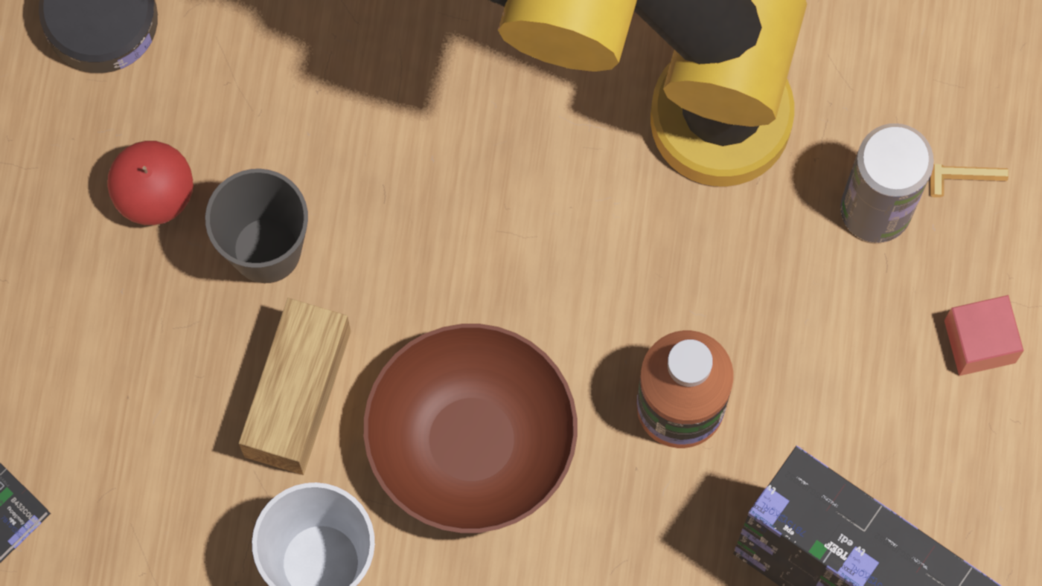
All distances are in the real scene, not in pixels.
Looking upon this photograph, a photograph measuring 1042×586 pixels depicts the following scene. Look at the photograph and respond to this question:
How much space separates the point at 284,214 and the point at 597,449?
0.932ft

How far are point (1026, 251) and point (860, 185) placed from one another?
174 mm

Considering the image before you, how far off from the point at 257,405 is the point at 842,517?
0.43 m

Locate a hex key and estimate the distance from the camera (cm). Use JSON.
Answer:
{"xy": [963, 174], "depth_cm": 238.6}

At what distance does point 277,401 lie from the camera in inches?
90.61

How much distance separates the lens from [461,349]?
233.8 cm

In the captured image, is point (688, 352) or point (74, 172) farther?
point (74, 172)

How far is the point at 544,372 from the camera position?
2325 mm

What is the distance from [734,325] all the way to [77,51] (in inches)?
20.52

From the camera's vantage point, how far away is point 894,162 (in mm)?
2258

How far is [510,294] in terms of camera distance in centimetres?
237.3

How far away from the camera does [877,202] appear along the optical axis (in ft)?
7.48

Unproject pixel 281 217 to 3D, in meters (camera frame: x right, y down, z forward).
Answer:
(-0.175, -0.055, 2.372)

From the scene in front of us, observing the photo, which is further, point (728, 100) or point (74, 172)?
point (74, 172)

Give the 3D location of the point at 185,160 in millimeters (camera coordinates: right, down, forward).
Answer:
(-244, -97, 2362)

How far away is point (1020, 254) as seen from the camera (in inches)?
93.70

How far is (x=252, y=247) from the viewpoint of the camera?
237.8cm
